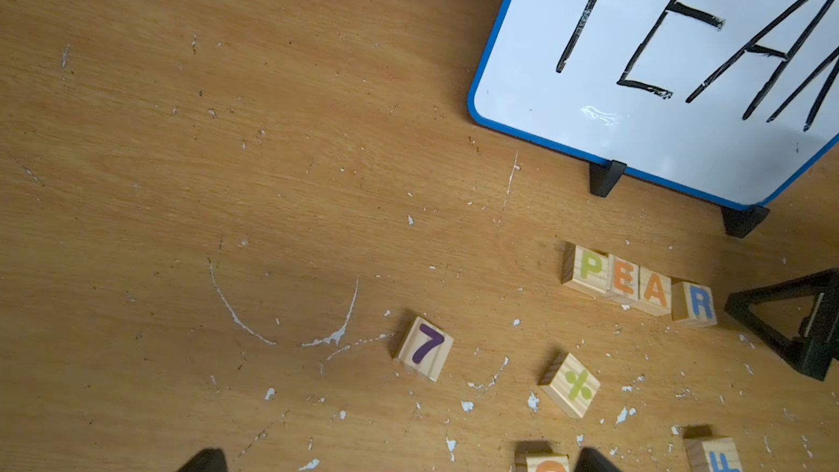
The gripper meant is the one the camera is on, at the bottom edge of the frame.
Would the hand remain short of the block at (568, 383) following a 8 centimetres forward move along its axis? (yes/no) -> Yes.
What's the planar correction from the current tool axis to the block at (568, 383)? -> 12.8 centimetres to the right, 9.7 centimetres down.
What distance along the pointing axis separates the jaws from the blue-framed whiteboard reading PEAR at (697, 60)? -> 23.7 centimetres.
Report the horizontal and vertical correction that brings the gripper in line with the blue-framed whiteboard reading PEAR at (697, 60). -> 23.1 centimetres to the right, 9.2 centimetres up.
